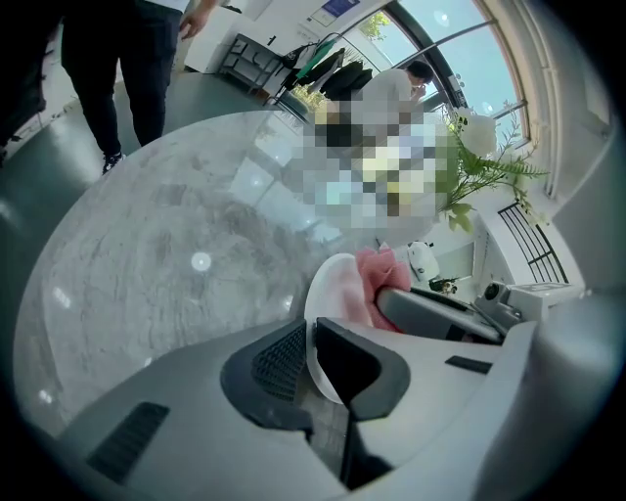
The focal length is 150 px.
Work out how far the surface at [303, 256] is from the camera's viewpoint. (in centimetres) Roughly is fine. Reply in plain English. Measured from the camera, the surface at [303, 256] is 14 cm away.
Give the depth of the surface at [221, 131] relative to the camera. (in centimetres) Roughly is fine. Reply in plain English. Along the camera's viewing axis, the surface at [221, 131] is 12 cm out.
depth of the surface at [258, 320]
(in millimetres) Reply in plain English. The surface at [258, 320] has a depth from the camera of 101 mm.
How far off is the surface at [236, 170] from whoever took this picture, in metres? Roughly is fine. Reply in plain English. Relative to the camera, the surface at [236, 170] sits at a depth of 0.12 m.
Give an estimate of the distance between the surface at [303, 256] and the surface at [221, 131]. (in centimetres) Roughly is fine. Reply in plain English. The estimated distance from the surface at [221, 131] to the surface at [303, 256] is 16 cm.
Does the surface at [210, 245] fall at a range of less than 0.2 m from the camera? Yes
